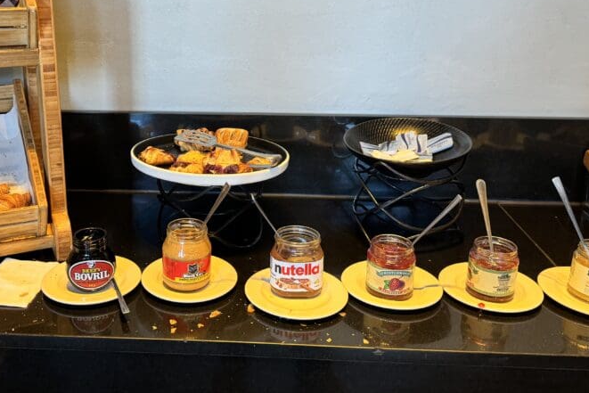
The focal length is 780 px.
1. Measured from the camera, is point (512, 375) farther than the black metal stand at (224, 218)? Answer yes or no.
no
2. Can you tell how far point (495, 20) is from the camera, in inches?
about 53.1 in
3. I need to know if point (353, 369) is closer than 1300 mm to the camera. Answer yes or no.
yes
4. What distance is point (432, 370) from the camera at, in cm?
about 98.3 cm
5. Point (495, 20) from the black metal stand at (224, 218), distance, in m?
about 0.581 m
